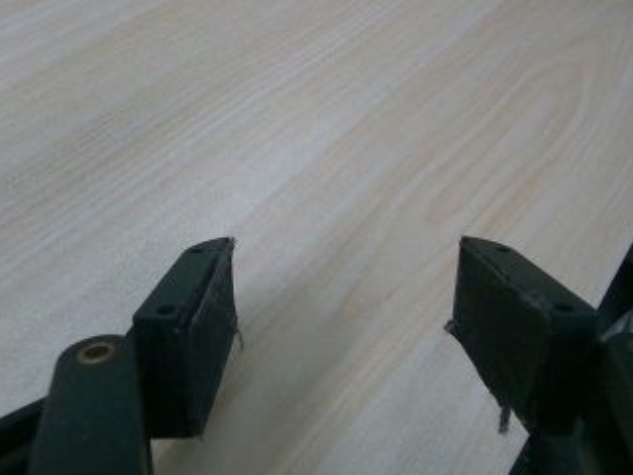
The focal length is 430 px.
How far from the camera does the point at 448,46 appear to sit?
187 mm

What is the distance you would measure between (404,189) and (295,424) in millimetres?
85

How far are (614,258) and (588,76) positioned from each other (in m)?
0.095

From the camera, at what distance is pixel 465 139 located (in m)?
0.168

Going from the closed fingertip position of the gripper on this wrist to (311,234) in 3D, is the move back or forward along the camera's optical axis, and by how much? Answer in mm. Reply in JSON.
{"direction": "forward", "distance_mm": 24}

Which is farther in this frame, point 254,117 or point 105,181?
point 254,117

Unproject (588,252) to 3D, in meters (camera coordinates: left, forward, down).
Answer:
(-0.104, 0.164, 0.006)

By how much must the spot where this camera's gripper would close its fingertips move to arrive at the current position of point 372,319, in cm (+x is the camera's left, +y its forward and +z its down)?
(-0.8, 1.8, 1.9)

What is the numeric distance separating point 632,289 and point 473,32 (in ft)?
0.647

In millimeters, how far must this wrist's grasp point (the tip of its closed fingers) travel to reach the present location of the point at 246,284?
33

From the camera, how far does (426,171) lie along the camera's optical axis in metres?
0.157

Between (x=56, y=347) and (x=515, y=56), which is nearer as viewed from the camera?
(x=56, y=347)

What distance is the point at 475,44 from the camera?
19.2 cm

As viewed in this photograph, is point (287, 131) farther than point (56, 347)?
Yes

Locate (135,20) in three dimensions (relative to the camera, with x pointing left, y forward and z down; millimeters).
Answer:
(64, 150, -77)

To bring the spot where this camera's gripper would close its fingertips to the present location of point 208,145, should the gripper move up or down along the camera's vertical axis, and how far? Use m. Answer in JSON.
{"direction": "up", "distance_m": 0.036}

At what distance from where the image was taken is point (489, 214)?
6.18 inches

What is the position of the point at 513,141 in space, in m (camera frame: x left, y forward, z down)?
(-0.080, 0.175, -0.039)

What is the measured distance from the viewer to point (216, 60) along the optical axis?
0.502ft

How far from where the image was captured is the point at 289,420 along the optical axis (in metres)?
0.113

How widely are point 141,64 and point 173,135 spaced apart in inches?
1.19

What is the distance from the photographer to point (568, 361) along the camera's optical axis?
6.8 cm

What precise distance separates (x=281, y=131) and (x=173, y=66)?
0.044 m

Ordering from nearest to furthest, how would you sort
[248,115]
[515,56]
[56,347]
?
1. [56,347]
2. [248,115]
3. [515,56]

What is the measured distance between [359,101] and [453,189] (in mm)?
48

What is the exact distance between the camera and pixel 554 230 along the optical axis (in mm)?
163

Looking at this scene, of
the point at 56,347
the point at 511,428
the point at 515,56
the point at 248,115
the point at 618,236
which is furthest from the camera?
the point at 515,56
